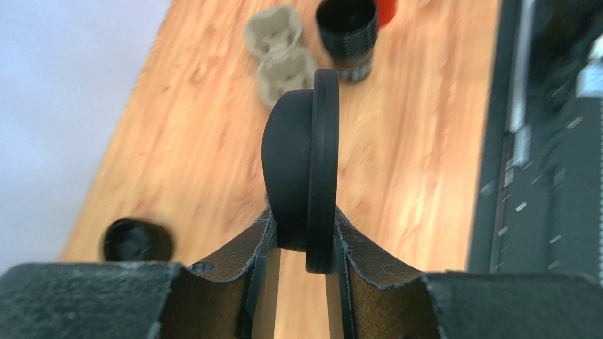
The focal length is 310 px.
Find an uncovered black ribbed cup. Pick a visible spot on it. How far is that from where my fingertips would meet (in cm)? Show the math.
Where the fingertips would meet: pixel (304, 211), depth ~ 14.9 cm
Uncovered black ribbed cup: pixel (346, 17), depth ~ 47.1 cm
Forward = object depth - fingertip depth = 47.1 - 14.9 = 32.2 cm
Right of the fingertips ~ 6.4 cm
Down from the fingertips ~ -25.9 cm
Distance = sqrt(forward**2 + right**2 + down**2) = sqrt(32.2**2 + 6.4**2 + (-25.9)**2) = 41.8 cm
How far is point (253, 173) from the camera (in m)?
0.546
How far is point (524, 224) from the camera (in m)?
0.423
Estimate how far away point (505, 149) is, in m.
0.461
